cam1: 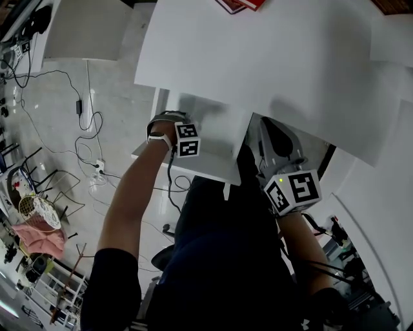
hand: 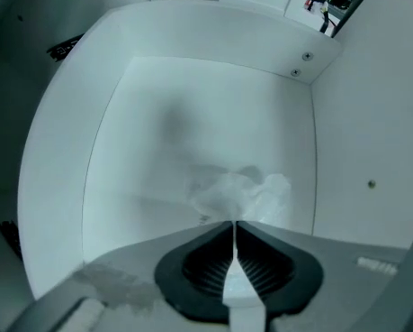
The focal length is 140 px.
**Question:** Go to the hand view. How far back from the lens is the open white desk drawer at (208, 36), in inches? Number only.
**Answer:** 4.8

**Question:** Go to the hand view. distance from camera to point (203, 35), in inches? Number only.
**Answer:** 4.8

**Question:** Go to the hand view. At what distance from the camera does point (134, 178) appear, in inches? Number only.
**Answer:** 5.8

